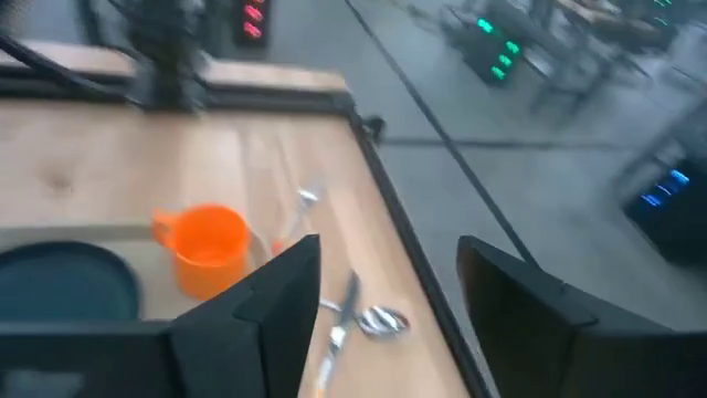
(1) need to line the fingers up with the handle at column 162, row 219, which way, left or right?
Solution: Left
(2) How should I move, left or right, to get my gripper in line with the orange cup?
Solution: Left
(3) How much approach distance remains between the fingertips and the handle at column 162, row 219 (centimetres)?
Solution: 29.3cm
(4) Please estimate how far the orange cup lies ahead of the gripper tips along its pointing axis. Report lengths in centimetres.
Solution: 30.3cm
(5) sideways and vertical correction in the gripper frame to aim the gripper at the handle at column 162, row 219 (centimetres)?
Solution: 23.9cm to the left; 11.6cm down
